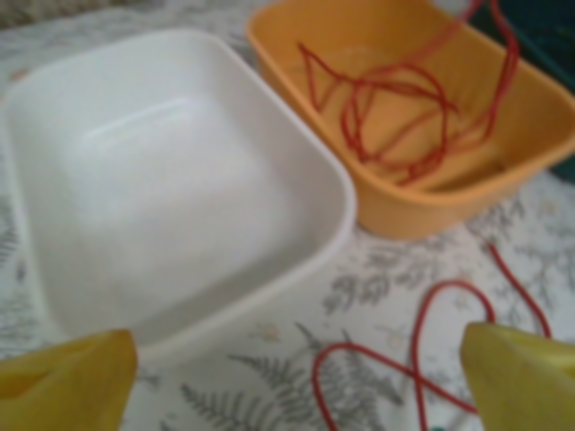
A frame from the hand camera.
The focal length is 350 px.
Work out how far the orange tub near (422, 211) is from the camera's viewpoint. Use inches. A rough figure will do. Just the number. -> 7
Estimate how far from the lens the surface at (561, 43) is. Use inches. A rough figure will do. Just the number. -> 14
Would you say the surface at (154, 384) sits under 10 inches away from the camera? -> yep
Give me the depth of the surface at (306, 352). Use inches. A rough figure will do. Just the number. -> 8
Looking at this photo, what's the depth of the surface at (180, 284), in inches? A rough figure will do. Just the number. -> 9
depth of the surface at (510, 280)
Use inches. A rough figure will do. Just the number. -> 9
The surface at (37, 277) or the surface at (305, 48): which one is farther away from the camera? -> surface at (305, 48)
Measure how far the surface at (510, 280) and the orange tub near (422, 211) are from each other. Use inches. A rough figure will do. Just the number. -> 3
